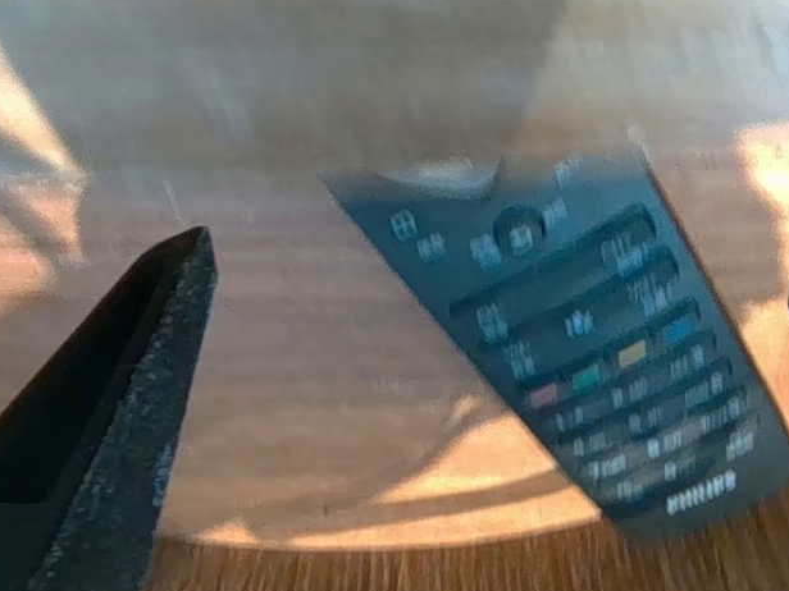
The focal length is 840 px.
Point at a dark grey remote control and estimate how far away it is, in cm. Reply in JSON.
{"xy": [544, 261], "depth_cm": 15.0}
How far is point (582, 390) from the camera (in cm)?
16.7
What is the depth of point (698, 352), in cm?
16.4
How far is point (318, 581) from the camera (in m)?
0.21
